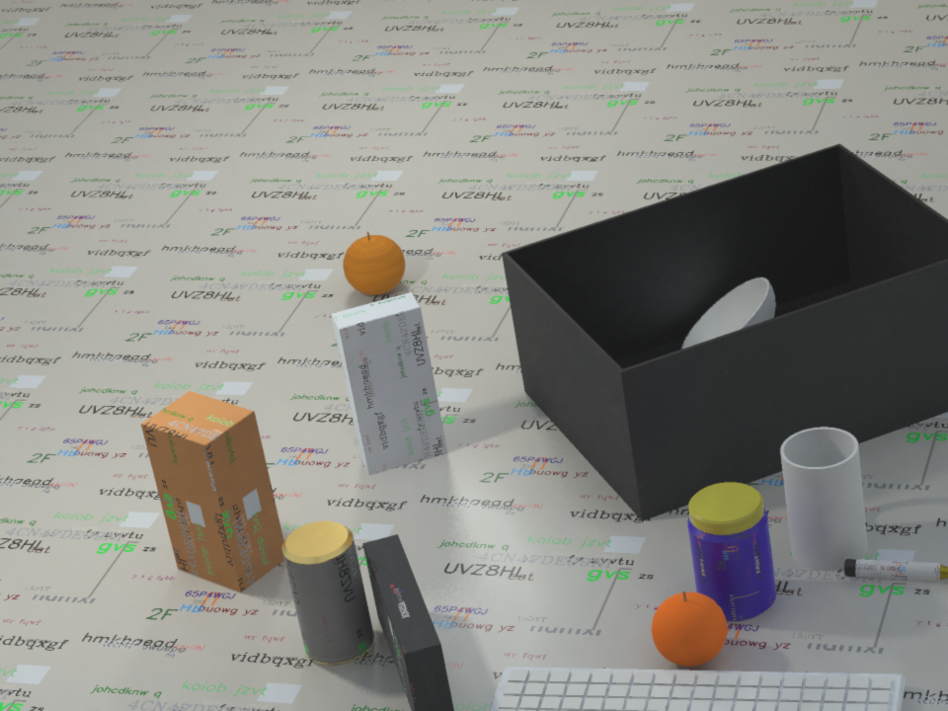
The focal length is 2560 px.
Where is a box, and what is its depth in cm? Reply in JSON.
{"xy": [214, 490], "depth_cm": 244.3}
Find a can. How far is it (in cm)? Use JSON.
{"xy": [328, 592], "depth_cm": 232.9}
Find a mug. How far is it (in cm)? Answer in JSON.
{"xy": [824, 498], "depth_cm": 234.3}
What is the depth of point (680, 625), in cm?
225.5
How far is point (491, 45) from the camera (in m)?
3.595
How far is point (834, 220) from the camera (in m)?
2.806
